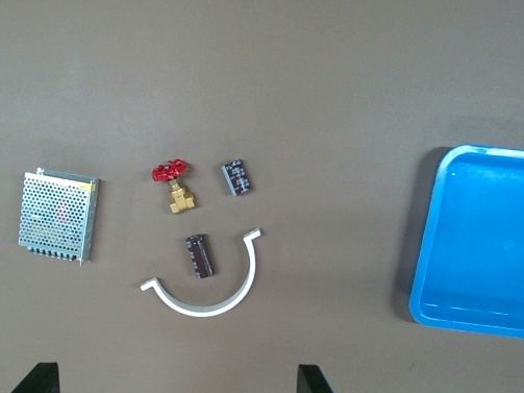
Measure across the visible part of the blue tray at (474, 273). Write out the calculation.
Real size ~ 26.3 cm
Edges: (470, 330), (490, 147)
Size in the image = sqrt((490 - 470)**2 + (330 - 147)**2) = 184 px
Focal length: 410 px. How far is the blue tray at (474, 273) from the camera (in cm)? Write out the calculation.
Depth = focal length * real size / size in the image = 410 * 26.3 / 184 = 58.6 cm
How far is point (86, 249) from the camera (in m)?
0.618
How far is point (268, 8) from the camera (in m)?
0.559
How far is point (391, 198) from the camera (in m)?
0.593
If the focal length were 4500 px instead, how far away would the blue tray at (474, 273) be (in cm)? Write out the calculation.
Depth = focal length * real size / size in the image = 4500 * 26.3 / 184 = 643.2 cm
